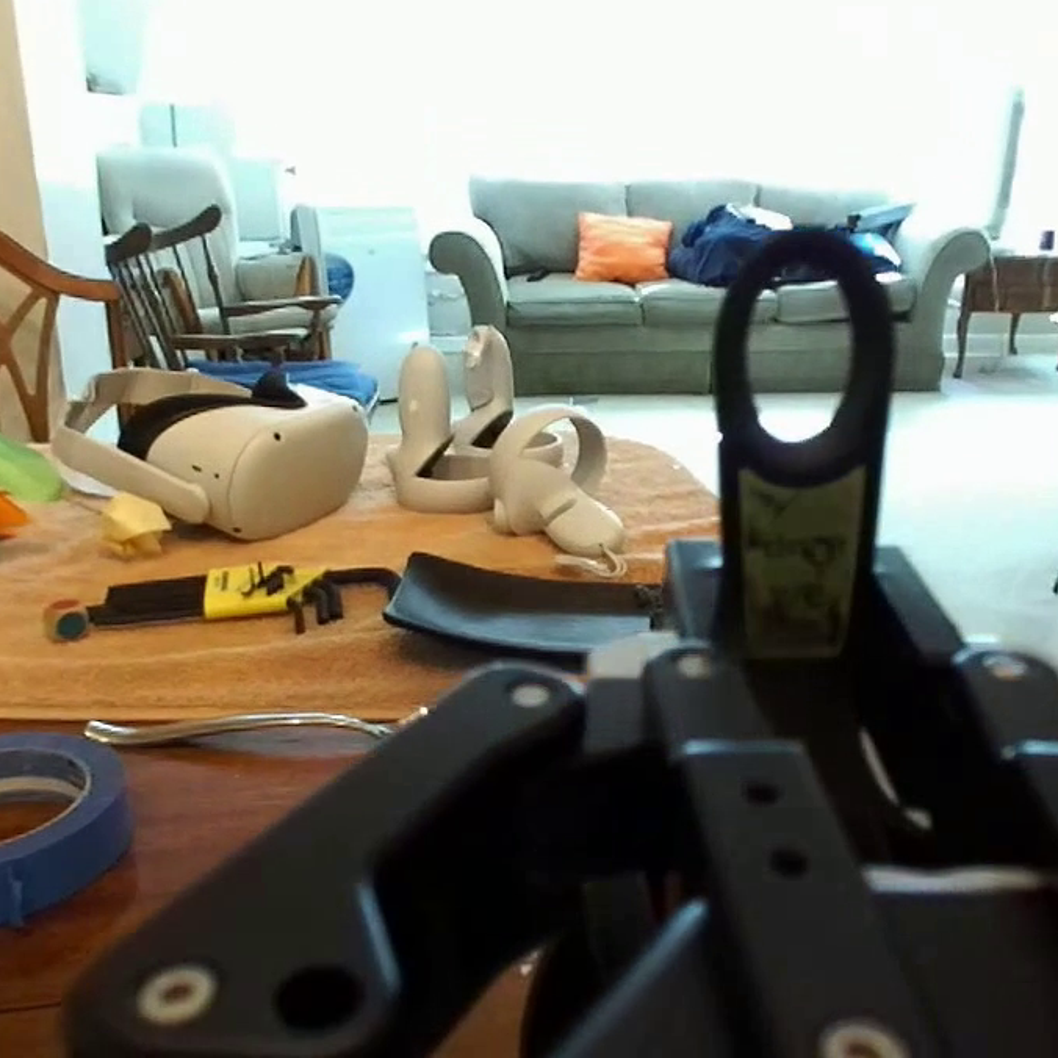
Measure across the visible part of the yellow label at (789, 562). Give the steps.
True span ~ 1.5 cm
Edge pixels: (742, 562), (855, 562)
Span in pixels = 855 - 742 = 113 px
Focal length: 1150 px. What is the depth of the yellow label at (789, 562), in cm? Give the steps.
Depth = focal length * true span / span in pixels = 1150 * 1.5 / 113 = 15.3 cm
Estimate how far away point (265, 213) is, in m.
4.32
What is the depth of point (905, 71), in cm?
471.6
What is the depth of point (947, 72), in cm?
473.2
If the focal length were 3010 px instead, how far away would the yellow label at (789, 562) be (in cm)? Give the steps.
Depth = focal length * true span / span in pixels = 3010 * 1.5 / 113 = 40.0 cm
